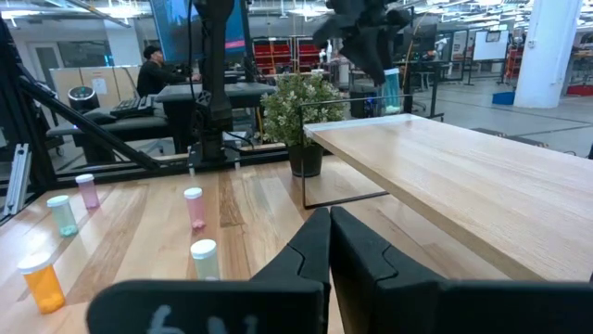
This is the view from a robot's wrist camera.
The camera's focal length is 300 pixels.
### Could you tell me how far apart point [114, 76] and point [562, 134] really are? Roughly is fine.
approximately 16 feet

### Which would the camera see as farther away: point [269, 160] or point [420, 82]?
point [420, 82]

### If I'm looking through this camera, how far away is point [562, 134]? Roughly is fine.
approximately 10 feet

